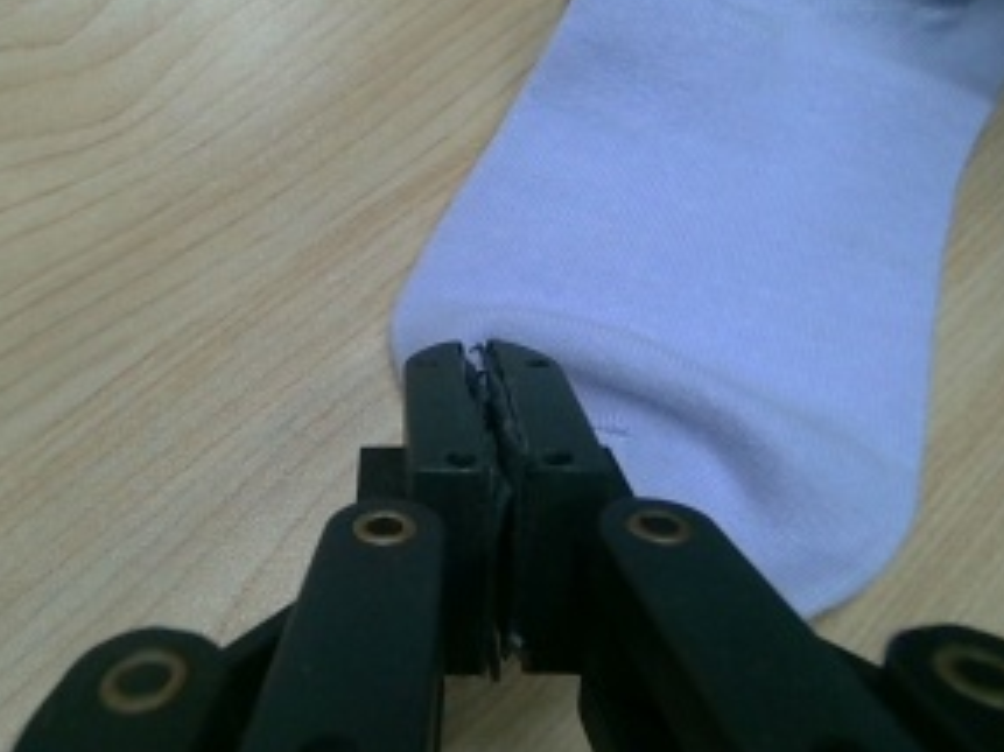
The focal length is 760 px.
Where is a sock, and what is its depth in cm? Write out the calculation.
Position in the image: (736, 208)
Opposite edges: (476, 166), (937, 282)
Size in pixels = √((937 − 476)² + (282 − 166)²) = 475 px
True size ≈ 8.4 cm
Distance from the camera = focal length × true size ÷ size in pixels = 760 × 8.4 ÷ 475 = 13.4 cm
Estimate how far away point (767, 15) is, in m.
0.153
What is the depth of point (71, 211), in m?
0.132
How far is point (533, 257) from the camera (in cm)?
12.8
